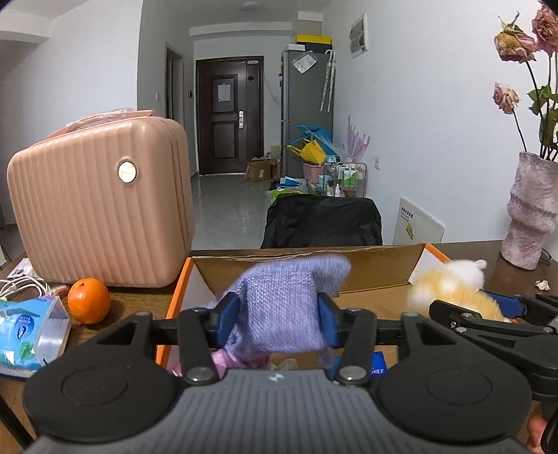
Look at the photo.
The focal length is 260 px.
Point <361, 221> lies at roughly 107.7 cm from the camera.
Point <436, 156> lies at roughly 98.9 cm from the camera.
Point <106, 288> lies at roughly 28.4 cm from the camera.
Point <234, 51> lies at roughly 357.8 cm from the camera.
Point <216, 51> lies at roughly 354.6 cm from the camera.
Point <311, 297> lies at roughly 13.4 cm from the camera.
